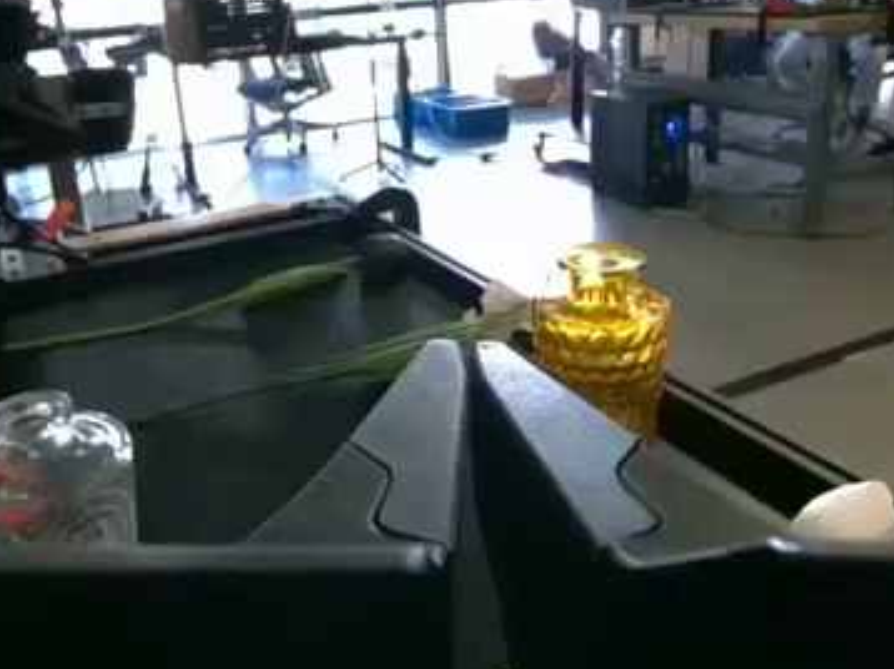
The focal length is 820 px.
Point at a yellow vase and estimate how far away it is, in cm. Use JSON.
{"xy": [603, 328], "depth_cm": 40.4}
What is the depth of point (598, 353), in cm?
40.4
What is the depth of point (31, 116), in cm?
51.3
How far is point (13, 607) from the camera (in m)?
0.034
